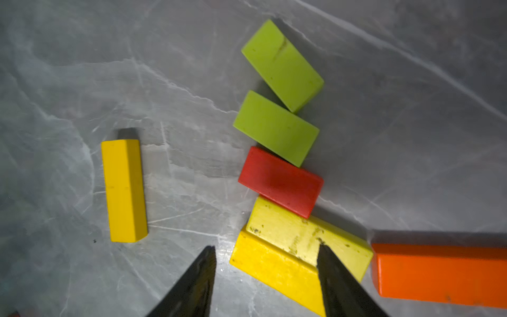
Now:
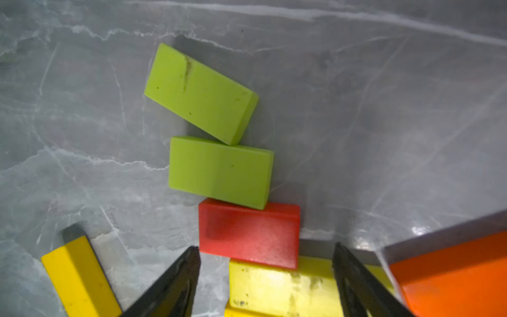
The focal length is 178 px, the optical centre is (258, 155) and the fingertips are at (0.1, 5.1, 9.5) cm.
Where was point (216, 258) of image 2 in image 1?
[241, 195]
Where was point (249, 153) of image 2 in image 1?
[304, 124]
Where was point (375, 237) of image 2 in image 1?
[369, 220]
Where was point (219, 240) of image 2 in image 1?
[256, 178]
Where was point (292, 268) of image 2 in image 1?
[304, 217]
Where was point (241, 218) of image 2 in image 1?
[279, 168]
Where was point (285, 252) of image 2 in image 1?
[303, 203]
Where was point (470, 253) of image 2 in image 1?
[431, 251]
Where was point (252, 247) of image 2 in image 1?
[280, 191]
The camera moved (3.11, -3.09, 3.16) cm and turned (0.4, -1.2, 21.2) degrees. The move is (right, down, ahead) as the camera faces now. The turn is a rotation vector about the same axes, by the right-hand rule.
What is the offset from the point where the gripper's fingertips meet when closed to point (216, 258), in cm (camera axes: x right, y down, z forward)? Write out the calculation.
Same point in image 1: (241, 195)
Lens distortion: small
Corrected for the turn = (241, 195) rotated by (-0.4, 1.2, -21.2) degrees = (260, 199)
Parallax in y = 199 - 258 = -59 px
Pixels from centre = 199 - 155 = 44 px
Depth = (focal length * move down - pixels from centre * move ahead) / parallax = (178 * (-3.09) - 44 * 3.16) / (-59) = (-550.02 - 139.04) / (-59) = -689.06 / (-59) = 11.7 cm
Right of the camera ≈ -2.8 cm
Down from the camera ≈ 6.3 cm
Offset = (right, down, depth) - fingertips = (-2.8, 6.3, 11.7) - (0.1, 5.1, 9.5) = (-2.9, 1.2, 2.2) cm
Is that point where the fingertips would close? no
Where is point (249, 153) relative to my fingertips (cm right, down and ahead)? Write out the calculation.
Same point in image 1: (304, 124)
Lens distortion: small
Corrected for the turn = (304, 124) rotated by (-0.4, 1.2, -21.2) degrees = (294, 110)
Parallax in x = 294 - 249 = 45 px
Pixels from centre = 294 - 258 = 36 px
Depth = (focal length * move right - pixels from centre * move ahead) / parallax = (178 * 3.11 - 36 * 3.16) / 45 = (553.58 - 113.76) / 45 = 439.82 / 45 = 9.8 cm
Right of the camera = (x - centre x) * depth / focal length = (249 - 258) * 9.8 / 178 = -0.5 cm
Down from the camera = (y - centre y) * depth / focal length = (153 - 155) * 9.8 / 178 = -0.1 cm
Offset = (right, down, depth) - fingertips = (-0.5, -0.1, 9.8) - (0.1, 5.1, 9.5) = (-0.6, -5.2, 0.3) cm
Is that point where the fingertips would close? no
